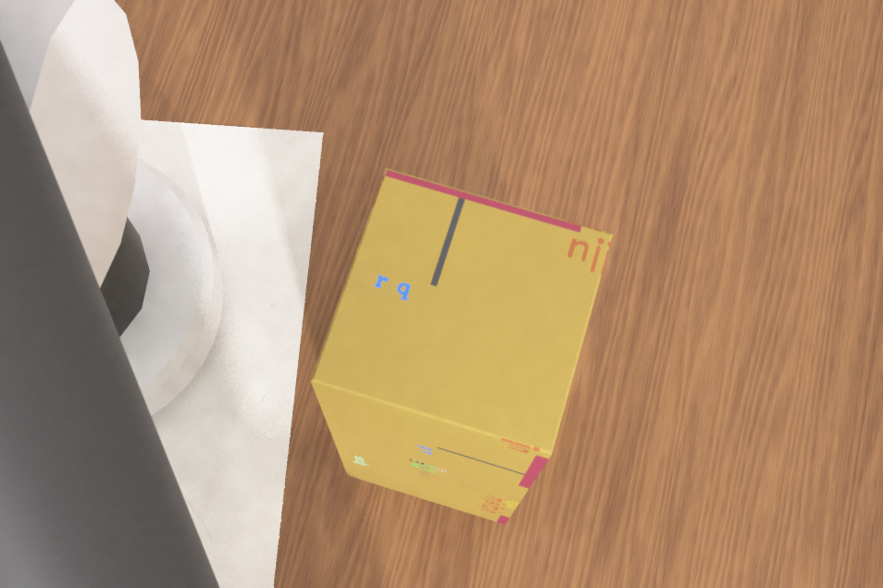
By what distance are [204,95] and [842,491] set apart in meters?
0.366

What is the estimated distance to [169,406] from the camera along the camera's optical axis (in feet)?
1.727

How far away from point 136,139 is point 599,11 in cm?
28.5

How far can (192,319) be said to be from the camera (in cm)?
50.3

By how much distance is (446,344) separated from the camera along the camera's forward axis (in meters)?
0.343

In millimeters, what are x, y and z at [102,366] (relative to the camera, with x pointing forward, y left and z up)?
(257, 77, -16)

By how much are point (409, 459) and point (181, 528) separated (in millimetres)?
149

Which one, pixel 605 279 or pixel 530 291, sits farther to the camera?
pixel 605 279

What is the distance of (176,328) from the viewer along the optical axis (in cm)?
50.2

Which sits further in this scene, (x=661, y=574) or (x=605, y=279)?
(x=605, y=279)

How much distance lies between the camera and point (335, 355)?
342mm

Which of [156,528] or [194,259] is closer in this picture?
[156,528]

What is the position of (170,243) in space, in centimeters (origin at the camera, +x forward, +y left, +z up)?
(51.4, 12.3, 2.3)

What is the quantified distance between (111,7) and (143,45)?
228 millimetres

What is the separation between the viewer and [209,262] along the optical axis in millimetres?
514

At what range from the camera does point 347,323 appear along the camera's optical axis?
1.131ft

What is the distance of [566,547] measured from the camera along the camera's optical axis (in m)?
0.511

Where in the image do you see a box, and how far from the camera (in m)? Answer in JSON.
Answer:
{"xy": [456, 344], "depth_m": 0.344}
